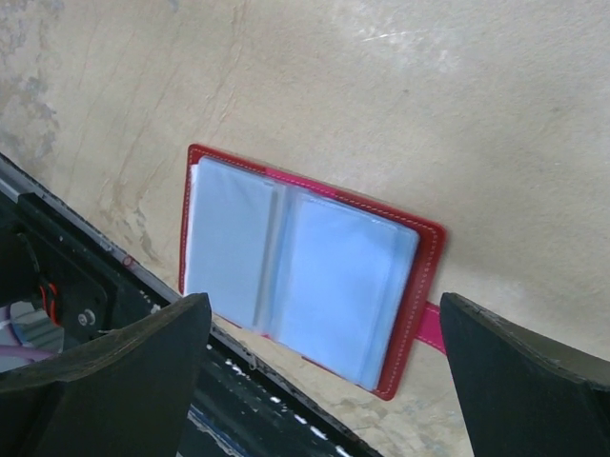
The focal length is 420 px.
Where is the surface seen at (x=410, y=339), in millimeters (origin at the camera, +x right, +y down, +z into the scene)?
(54, 57, 207)

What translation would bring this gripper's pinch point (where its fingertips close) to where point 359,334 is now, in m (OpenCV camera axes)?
(0.022, 0.027, 0.066)

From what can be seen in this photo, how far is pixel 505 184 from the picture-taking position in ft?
0.562

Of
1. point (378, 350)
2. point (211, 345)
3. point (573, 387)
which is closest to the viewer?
point (573, 387)

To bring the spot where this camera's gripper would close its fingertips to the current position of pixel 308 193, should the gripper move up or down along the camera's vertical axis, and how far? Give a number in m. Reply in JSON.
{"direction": "up", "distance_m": 0.046}

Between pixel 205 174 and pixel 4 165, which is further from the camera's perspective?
pixel 4 165

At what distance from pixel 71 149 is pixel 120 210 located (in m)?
0.062

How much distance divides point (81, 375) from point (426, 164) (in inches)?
6.16

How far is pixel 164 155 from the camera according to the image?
0.882ft

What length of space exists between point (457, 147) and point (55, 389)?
6.51 inches

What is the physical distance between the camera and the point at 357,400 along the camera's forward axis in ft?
0.780

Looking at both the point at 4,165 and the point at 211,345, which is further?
the point at 4,165

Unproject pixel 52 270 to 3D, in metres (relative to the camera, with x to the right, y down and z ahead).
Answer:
(-0.204, 0.035, 0.345)

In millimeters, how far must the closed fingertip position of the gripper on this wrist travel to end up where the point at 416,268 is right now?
66

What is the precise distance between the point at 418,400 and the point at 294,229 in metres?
0.113

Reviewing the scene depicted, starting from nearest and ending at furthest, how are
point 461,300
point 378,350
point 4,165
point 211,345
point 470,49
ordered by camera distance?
point 461,300
point 470,49
point 378,350
point 211,345
point 4,165

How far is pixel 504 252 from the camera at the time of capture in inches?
6.98

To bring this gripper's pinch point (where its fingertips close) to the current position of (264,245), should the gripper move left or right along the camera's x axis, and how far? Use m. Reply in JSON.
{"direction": "left", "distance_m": 0.029}

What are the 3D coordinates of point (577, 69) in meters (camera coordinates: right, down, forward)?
(0.102, -0.060, 0.149)

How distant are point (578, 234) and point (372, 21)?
5.00 inches

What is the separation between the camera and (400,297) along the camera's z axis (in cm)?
19.6

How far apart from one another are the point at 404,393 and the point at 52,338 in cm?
34.2

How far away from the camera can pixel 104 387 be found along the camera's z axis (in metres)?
0.081

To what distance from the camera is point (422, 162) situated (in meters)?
0.187

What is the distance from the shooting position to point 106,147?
29.6 cm

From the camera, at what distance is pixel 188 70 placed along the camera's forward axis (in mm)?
243

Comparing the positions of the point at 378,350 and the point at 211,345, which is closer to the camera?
the point at 378,350
